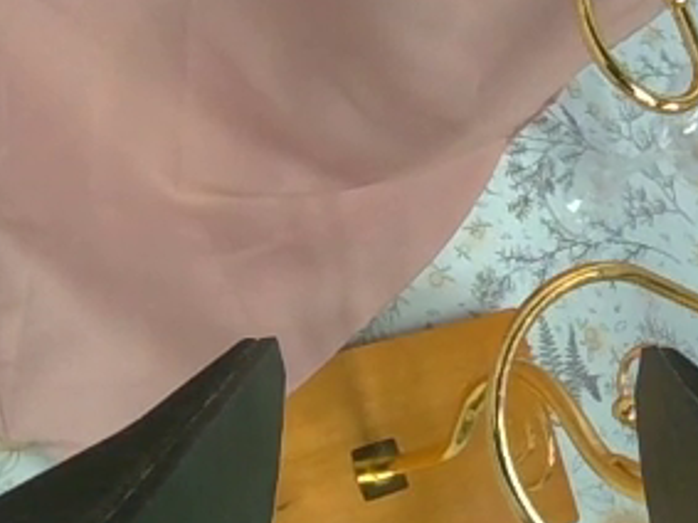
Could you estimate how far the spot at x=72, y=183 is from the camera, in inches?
Around 17.3 inches.
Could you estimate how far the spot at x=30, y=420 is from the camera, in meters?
0.423 meters or so.
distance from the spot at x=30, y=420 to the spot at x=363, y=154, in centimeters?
Estimated: 16.9 centimeters.
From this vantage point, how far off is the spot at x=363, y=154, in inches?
Somewhere near 18.0 inches.
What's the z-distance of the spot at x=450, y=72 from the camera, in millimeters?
Depth: 382 millimeters.
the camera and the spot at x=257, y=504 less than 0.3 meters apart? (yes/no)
Yes
